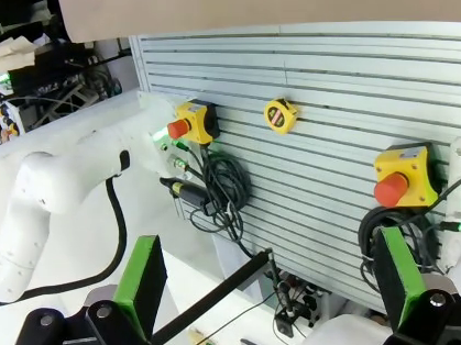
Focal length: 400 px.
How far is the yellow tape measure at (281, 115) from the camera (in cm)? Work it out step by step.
Actual size ≈ 6.3 cm
Opposite edges: (281, 99), (281, 133)
Apparent size = 133 - 99 = 34 px
Distance = focal length · actual size / apparent size = 400 · 6.3 / 34 = 74.1 cm
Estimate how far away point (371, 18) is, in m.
0.39
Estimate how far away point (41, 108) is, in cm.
332.2
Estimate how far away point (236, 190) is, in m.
0.89
